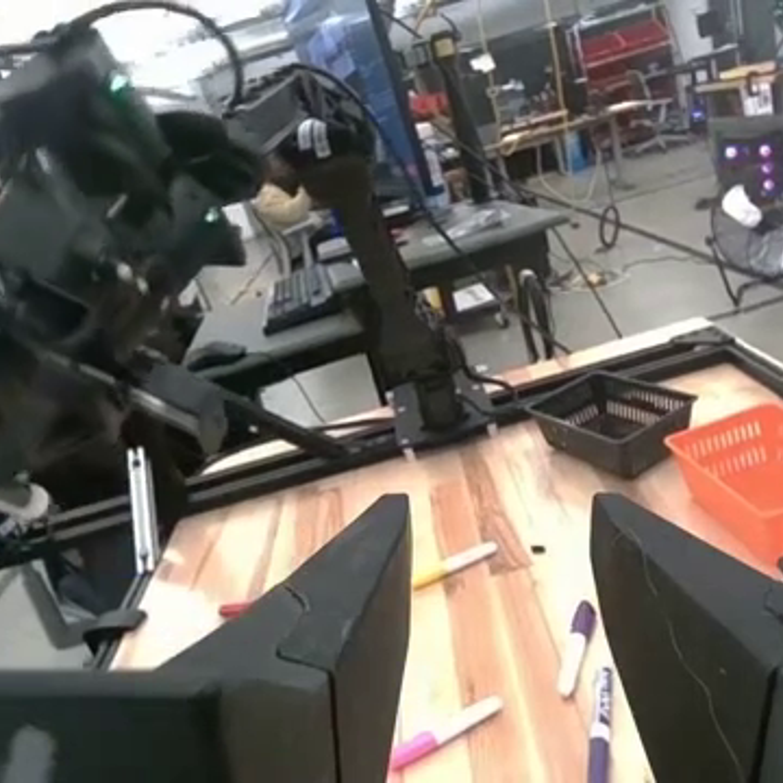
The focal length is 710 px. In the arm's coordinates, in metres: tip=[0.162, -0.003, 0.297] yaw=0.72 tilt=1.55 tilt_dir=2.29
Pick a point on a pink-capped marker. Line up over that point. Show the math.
Pink-capped marker: at (481, 710)
Spot straight below the gripper: below the picture
Error right in the picture ≈ -0.045 m
Error up in the picture ≈ 0.273 m
Picture right, in the arm's axes = (cos(yaw), sin(yaw)) = (cos(0.72), sin(0.72)) = (0.752, 0.659)
Picture up, in the arm's axes = (-sin(yaw), cos(yaw)) = (-0.659, 0.752)
Move = error right * picture right + error up * picture up = -0.045 * (0.752, 0.659) + 0.273 * (-0.659, 0.752) = (-0.214, 0.176) m
Target = tip + move = (0.162, -0.003) + (-0.214, 0.176) = (-0.052, 0.173) m
Length of the move = sqrt((-0.214)^2 + 0.176^2) = 0.277 m
Lined up before moving (within 0.02 m)? 0.277 >= 0.02, so no
